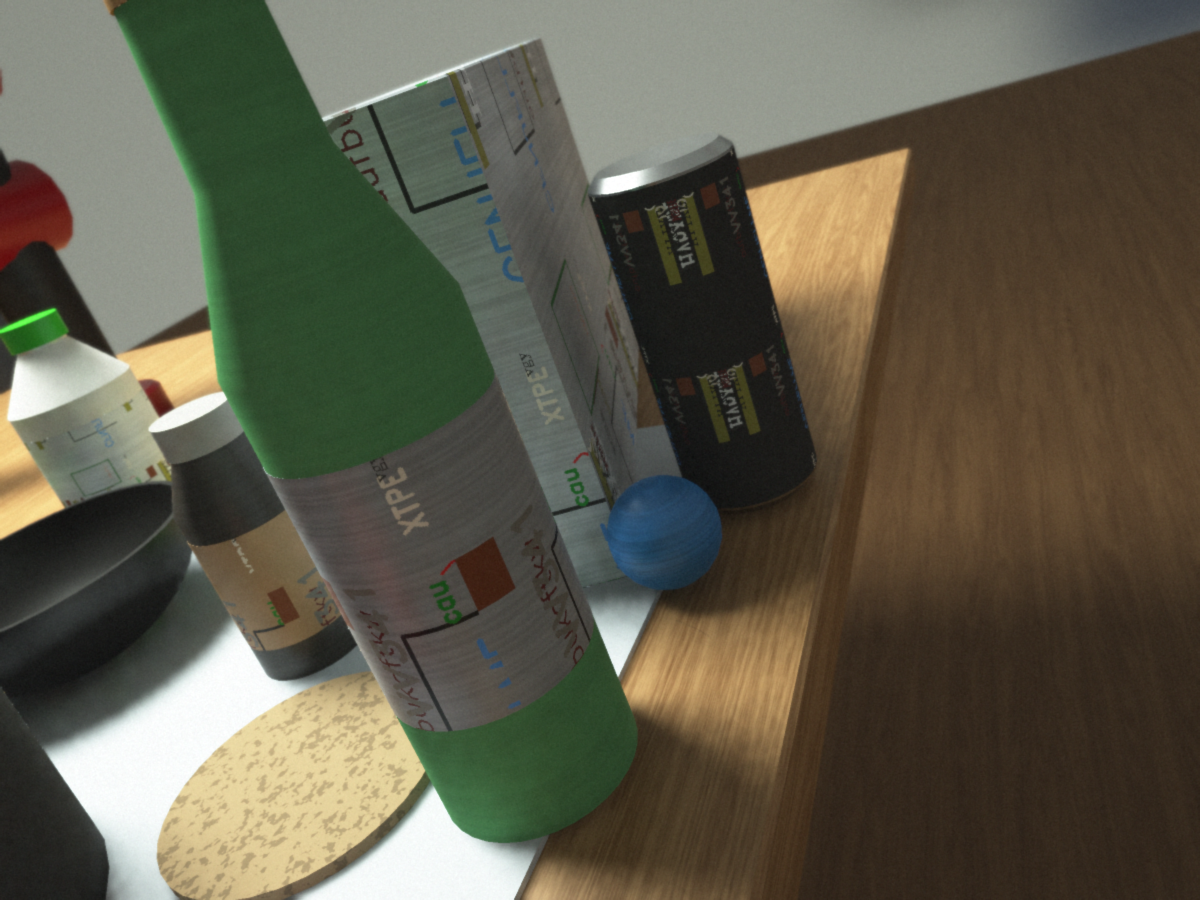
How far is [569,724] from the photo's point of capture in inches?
9.70

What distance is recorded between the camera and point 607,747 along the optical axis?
0.257 m

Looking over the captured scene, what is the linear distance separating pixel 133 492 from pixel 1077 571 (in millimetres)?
1164

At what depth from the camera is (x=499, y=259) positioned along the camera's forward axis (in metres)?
0.304

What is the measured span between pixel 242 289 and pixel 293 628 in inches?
7.51

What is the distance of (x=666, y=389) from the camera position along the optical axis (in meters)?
0.351

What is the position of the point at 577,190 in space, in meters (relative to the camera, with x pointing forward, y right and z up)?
(0.503, -0.012, 0.136)

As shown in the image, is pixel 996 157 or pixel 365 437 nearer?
pixel 365 437

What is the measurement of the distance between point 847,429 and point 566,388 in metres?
0.141

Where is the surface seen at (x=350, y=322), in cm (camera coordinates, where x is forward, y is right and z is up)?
(19.9, -5.2, 2.7)

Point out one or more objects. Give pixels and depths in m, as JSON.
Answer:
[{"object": "can", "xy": [706, 319], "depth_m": 0.330}, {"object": "coaster", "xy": [292, 796], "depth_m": 0.296}]

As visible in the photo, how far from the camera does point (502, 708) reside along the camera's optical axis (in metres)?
0.236

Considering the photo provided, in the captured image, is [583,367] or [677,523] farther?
[583,367]

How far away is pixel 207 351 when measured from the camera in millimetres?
1055

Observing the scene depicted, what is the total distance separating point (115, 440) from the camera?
512 millimetres

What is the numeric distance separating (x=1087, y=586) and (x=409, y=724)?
119.4 centimetres

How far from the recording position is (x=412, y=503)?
0.213 m

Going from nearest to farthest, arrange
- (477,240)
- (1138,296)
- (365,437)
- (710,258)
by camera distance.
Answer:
(365,437)
(477,240)
(710,258)
(1138,296)
